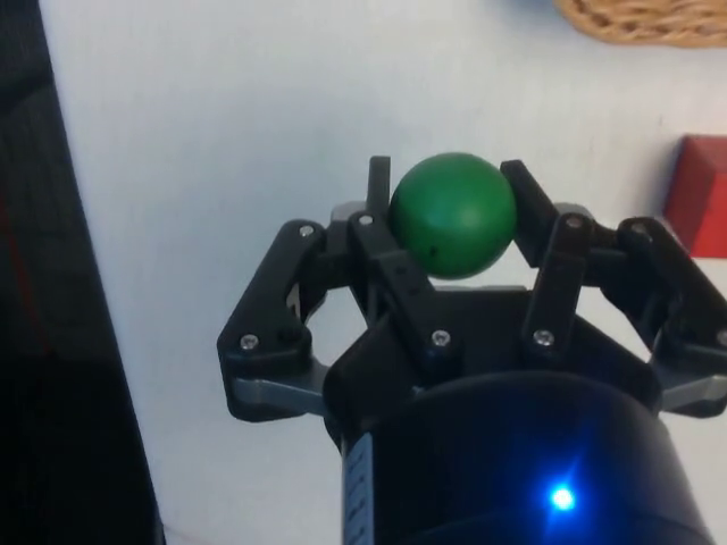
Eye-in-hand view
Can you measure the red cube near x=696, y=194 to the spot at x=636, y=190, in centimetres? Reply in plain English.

Straight-line distance, the red cube near x=696, y=194 to the spot at x=636, y=190: 4.0 centimetres.

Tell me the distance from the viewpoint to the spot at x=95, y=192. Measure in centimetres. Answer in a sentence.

Seen from the camera, the spot at x=95, y=192 lies at a depth of 41.9 centimetres.

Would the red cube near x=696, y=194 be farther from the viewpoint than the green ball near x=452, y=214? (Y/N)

Y.

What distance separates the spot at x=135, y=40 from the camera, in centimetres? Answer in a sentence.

The range from the camera to the spot at x=135, y=40 is 36.6 centimetres.

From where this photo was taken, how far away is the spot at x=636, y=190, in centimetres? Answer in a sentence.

The distance between the lens and the spot at x=636, y=190 is 39.2 centimetres.

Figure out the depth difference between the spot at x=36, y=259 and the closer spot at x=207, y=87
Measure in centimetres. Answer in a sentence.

The depth offset of the spot at x=36, y=259 relative to the spot at x=207, y=87 is 104.6 centimetres.

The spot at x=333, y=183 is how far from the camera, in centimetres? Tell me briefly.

The spot at x=333, y=183 sits 40.2 centimetres from the camera.

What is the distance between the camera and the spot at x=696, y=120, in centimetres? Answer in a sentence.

Looking through the camera, the spot at x=696, y=120 is about 36.9 centimetres away.

